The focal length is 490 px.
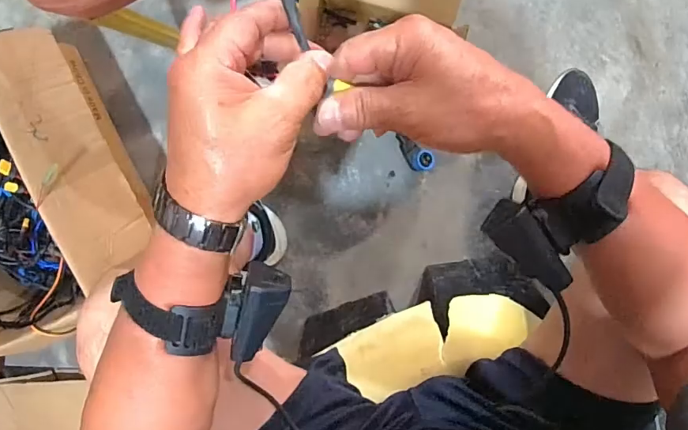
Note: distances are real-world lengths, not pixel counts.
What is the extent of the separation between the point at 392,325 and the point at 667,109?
25.43 inches

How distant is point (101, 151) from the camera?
2.002 ft

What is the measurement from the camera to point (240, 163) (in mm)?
246

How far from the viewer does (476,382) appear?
1.624 feet

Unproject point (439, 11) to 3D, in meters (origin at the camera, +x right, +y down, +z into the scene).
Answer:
(0.136, -0.279, 0.622)

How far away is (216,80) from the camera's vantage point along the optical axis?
0.758 feet

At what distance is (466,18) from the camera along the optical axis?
707 millimetres

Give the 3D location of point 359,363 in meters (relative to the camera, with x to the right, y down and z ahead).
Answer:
(0.021, 0.182, 0.580)

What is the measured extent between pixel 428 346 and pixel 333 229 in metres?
0.317

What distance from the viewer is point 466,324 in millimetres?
558

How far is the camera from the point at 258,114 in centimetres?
24.4

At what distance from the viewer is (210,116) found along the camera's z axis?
0.768 ft

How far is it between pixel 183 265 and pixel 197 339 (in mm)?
51

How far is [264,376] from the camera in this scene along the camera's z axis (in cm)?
42.3

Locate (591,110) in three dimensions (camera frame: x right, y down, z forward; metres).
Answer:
(0.408, -0.164, 0.709)

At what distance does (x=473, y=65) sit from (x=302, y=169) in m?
0.544
